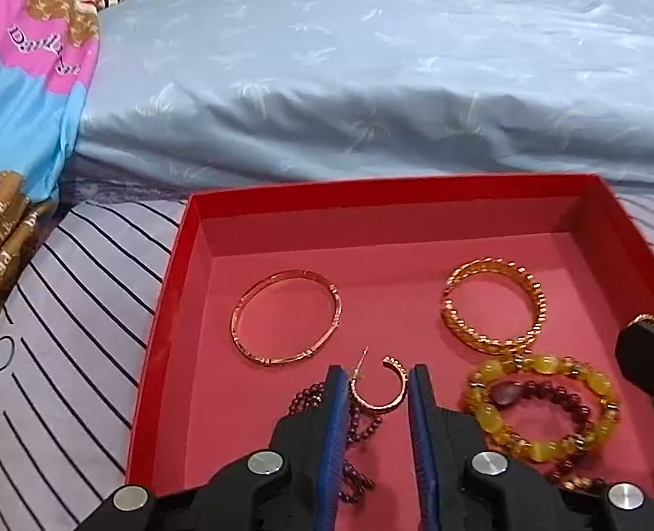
the depth at point (244,354)? Reply in plain English.
=> The camera sees point (244,354) at a depth of 21.7 cm.
How far is point (153,302) from where the picture was taken? Reply in plain English.
=> The camera sees point (153,302) at a depth of 24.8 cm.
Depth reading at point (454,507)? Reply in plain English.
=> The camera is separated from point (454,507) by 6.8 cm.
Assess if point (404,127) is at a larger distance from the camera than point (572,420).
=> Yes
Estimate how far from the lens point (419,304) is. Reply in plain English.
=> From where the picture was taken, point (419,304) is about 23.2 cm away.
Report the depth value at point (210,321). Reply in plain English.
=> Along the camera's viewing axis, point (210,321) is 23.4 cm out.
